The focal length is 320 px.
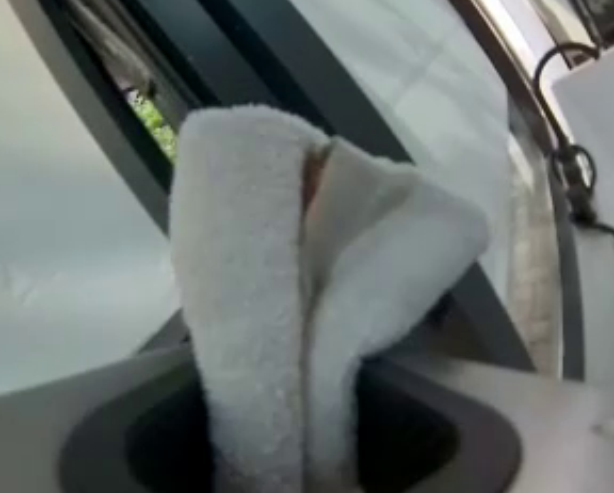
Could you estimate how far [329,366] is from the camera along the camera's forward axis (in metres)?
0.089

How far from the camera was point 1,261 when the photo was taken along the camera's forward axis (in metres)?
0.145

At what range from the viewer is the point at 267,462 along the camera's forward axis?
0.087 m

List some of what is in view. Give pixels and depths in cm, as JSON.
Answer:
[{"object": "cloth", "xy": [288, 342], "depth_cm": 8.4}]

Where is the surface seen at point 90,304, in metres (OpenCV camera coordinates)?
(-0.138, 0.042, 0.184)

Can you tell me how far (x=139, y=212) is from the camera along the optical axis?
0.215 metres

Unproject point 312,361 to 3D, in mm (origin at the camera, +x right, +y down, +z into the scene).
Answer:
(2, 32, 89)

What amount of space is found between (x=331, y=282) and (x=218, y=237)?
0.112 ft

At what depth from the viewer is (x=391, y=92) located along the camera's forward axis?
458mm

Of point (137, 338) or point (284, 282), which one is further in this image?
point (137, 338)

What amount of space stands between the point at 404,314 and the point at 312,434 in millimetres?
43

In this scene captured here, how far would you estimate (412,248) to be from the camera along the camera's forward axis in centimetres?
9.6

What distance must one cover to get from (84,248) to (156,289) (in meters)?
0.058

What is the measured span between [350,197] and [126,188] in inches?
7.21

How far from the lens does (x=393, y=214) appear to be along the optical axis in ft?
0.322

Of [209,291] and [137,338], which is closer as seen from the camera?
[209,291]

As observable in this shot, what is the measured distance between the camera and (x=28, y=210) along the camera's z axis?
158 mm
